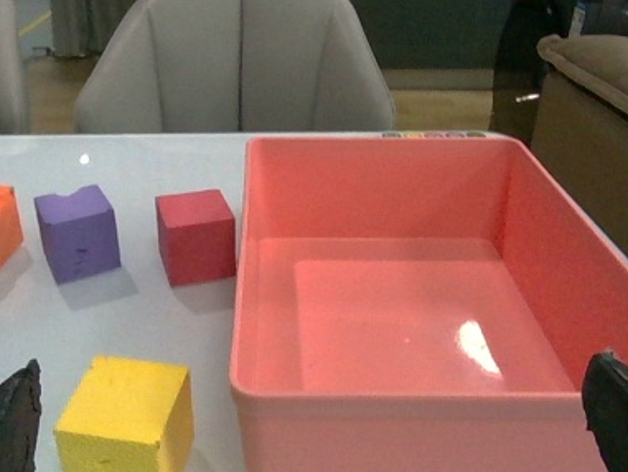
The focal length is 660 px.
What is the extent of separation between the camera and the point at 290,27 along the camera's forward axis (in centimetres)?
100.2

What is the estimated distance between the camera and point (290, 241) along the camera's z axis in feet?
2.088

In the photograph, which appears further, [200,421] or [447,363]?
[447,363]

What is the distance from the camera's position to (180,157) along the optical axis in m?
0.802

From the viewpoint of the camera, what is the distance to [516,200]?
60.3cm

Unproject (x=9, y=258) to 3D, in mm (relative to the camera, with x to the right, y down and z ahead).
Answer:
(-286, 21, 587)

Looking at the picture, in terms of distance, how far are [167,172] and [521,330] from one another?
42.9cm

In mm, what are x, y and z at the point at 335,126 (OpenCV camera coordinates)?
(30, -167, 1009)

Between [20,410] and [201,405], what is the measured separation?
1.231 ft

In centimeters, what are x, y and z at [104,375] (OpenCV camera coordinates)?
(-12.2, 8.2, 37.3)

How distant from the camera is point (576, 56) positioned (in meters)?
1.607

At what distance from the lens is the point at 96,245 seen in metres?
0.560

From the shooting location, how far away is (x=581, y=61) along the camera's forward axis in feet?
5.191

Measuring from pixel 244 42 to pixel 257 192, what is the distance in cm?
50.7

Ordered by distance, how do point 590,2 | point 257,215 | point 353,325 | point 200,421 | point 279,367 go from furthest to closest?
point 590,2, point 257,215, point 353,325, point 279,367, point 200,421

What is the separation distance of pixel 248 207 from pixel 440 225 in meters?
0.224

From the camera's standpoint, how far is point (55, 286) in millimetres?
558

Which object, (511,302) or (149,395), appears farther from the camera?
(511,302)

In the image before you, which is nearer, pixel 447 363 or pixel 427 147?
pixel 447 363

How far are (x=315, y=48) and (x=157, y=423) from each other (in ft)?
2.527

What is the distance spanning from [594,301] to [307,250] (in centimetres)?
25.3

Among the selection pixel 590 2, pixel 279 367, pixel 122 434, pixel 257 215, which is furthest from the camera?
pixel 590 2

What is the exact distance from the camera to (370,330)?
0.529 meters
